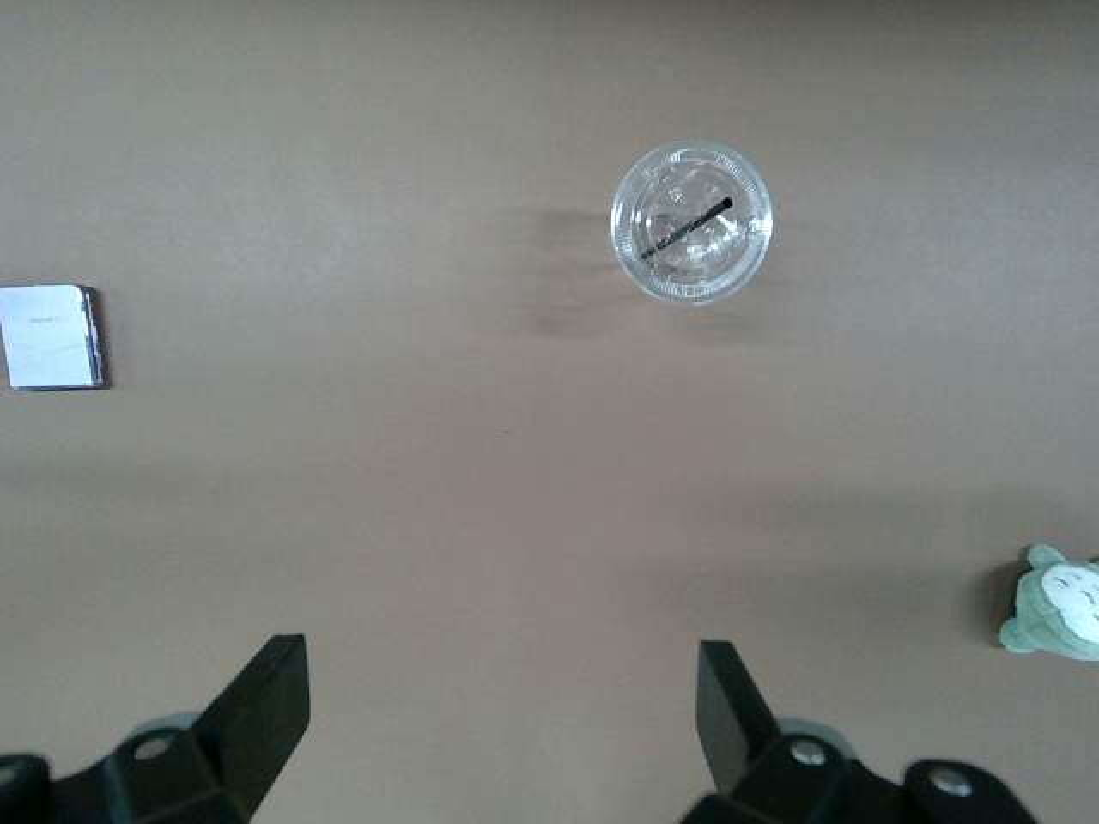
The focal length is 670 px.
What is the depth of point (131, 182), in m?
0.551
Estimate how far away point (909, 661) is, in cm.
58.6
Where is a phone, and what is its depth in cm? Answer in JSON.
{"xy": [48, 337], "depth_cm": 55.4}
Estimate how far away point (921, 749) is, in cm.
59.7
